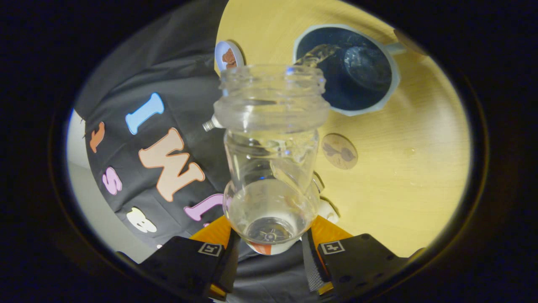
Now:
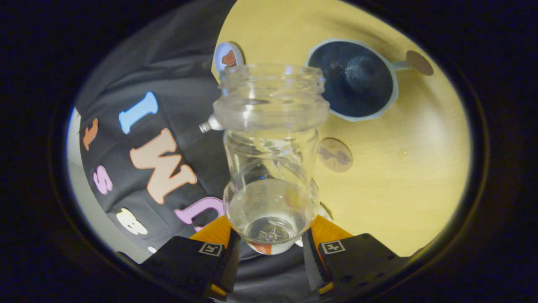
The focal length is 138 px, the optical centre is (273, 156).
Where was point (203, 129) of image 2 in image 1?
[206, 128]
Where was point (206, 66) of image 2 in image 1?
[209, 65]
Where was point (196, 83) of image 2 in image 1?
[200, 82]
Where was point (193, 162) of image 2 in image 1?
[201, 159]
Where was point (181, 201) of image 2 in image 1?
[191, 199]
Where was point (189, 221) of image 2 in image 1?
[198, 218]
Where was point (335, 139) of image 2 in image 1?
[338, 134]
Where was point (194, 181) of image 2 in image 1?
[202, 178]
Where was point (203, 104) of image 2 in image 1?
[208, 103]
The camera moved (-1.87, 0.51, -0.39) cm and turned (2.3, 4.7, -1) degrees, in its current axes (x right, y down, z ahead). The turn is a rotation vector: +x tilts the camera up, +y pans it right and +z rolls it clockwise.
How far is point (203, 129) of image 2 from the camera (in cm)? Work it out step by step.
Match in image 1: (206, 128)
Lens distortion: too large to triangulate
Depth ≈ 31.7 cm
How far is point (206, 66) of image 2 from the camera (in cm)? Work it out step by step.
Match in image 1: (209, 65)
Lens distortion: too large to triangulate
Depth ≈ 57.7 cm
